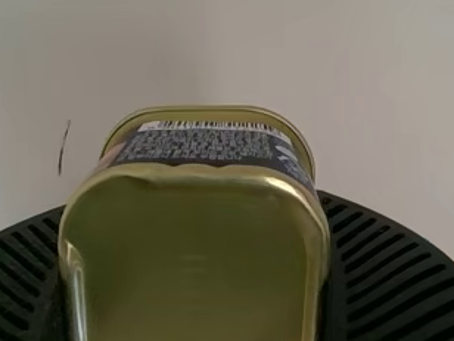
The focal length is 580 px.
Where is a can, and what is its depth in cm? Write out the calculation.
Location: (196, 229)
Edges: (71, 335), (314, 335)
Size in the image = 314 - 71 = 243 px
True size ≈ 4.5 cm
Distance = focal length * true size / size in the image = 580 * 4.5 / 243 = 10.7 cm
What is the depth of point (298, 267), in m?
0.10
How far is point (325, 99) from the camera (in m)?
0.21
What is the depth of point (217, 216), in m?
0.10
